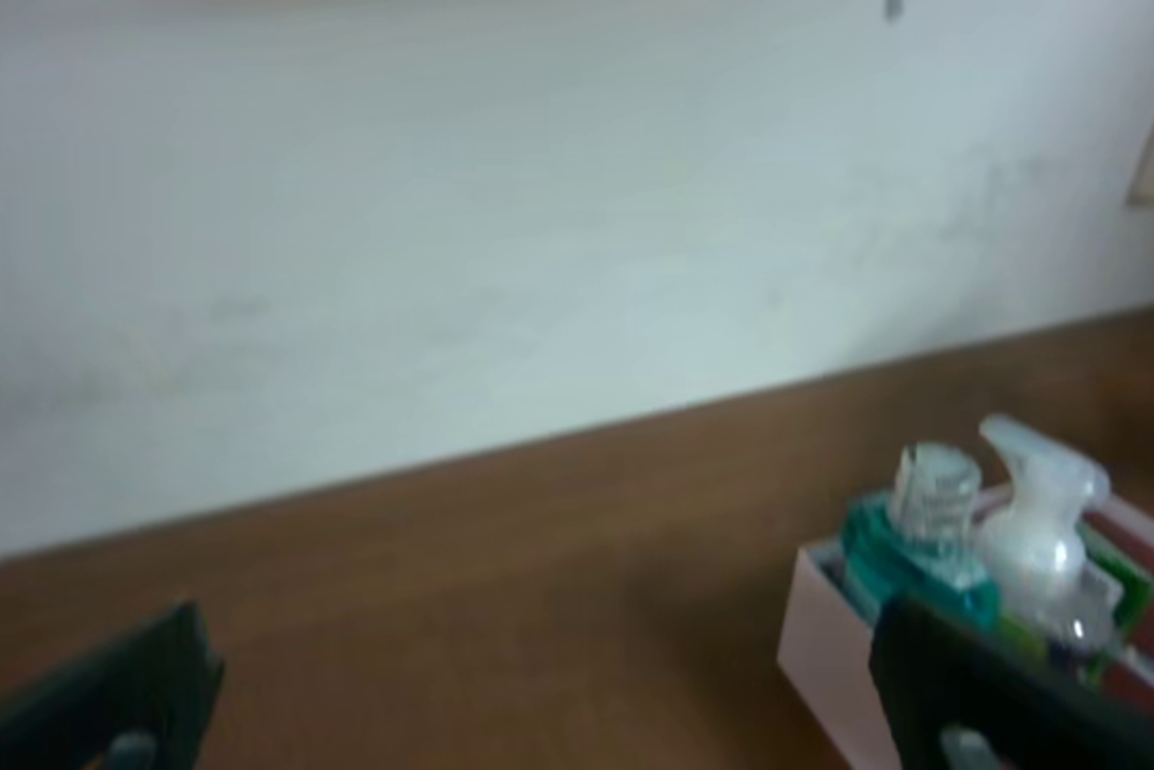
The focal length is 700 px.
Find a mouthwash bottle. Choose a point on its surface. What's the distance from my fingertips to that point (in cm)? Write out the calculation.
Where the fingertips would meet: pixel (543, 632), depth ≈ 9.5 cm
Mouthwash bottle: pixel (907, 546), depth ≈ 31.5 cm
Forward = object depth − fingertip depth = 31.5 − 9.5 = 22.0 cm
Right of the fingertips ≈ 16.4 cm
Down from the fingertips ≈ 3.9 cm
Total distance = √(forward² + right² + down²) = √(22.0² + 16.4² + 3.9²) = 27.7 cm
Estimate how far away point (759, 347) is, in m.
0.666
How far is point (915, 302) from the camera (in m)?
0.695
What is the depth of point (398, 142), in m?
0.488
